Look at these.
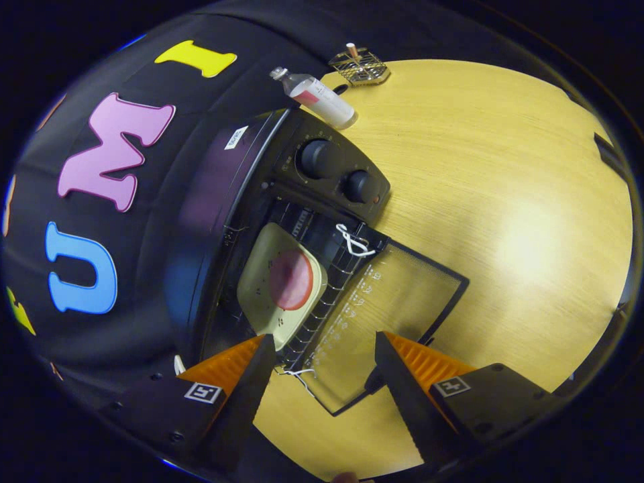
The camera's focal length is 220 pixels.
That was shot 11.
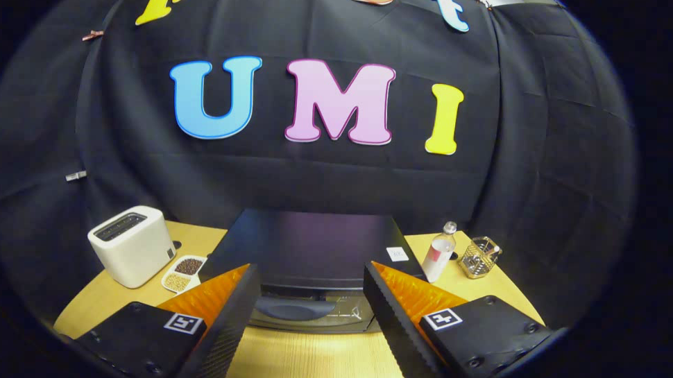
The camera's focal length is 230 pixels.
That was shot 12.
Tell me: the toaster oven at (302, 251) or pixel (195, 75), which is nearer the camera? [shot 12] toaster oven at (302, 251)
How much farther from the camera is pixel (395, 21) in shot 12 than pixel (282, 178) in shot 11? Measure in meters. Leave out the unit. 0.484
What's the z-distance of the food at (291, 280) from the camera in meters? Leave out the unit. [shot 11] 0.245
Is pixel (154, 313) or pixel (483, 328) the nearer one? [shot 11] pixel (483, 328)
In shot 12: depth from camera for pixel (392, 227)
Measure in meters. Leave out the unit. 0.422
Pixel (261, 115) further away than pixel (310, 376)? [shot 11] No.
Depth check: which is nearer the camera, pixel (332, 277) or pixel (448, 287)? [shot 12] pixel (332, 277)
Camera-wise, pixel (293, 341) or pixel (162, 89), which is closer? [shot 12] pixel (293, 341)
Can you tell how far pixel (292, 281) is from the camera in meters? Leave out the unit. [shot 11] 0.244
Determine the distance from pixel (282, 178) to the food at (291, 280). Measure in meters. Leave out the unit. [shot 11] 0.136
